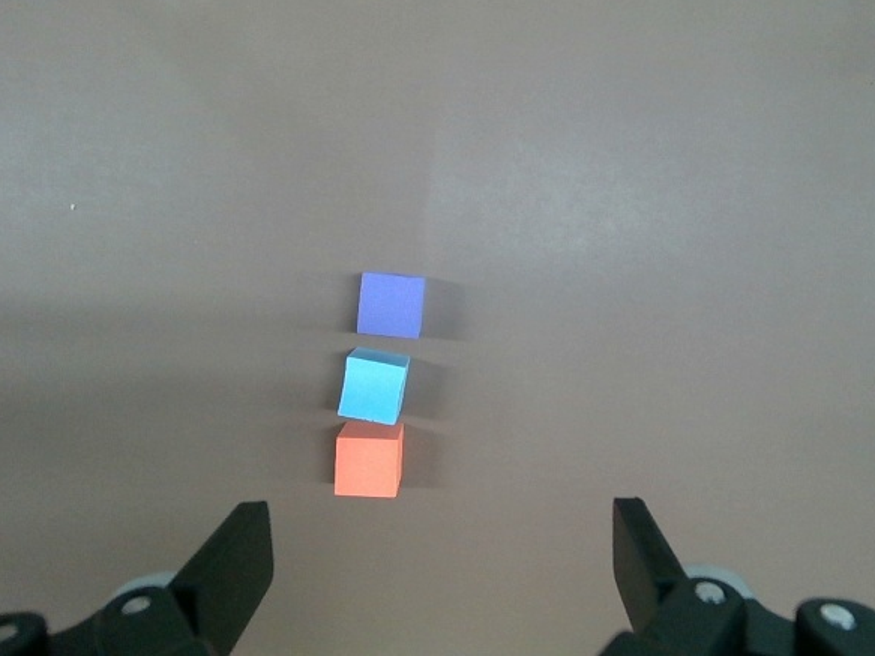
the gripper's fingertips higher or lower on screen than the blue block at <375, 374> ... Lower
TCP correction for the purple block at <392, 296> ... 72mm to the left and 14mm up
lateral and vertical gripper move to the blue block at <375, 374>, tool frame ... 90mm to the left and 64mm down
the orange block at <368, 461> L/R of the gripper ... Left
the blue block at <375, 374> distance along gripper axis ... 411mm
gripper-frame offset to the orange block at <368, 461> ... 99mm to the left, 153mm down and 408mm forward
